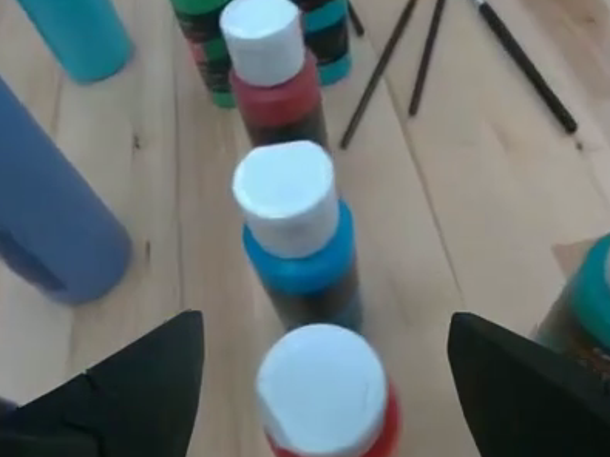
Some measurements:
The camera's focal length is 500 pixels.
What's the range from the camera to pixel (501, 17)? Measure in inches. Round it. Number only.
12
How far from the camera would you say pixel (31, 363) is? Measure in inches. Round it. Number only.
9
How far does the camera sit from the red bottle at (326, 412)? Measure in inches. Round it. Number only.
4
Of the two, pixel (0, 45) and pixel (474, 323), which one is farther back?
pixel (0, 45)
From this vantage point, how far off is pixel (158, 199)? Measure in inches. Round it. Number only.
10
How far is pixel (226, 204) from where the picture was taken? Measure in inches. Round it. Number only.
10
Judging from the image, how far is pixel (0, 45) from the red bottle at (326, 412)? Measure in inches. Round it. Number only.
15
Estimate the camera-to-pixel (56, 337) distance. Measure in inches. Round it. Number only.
9
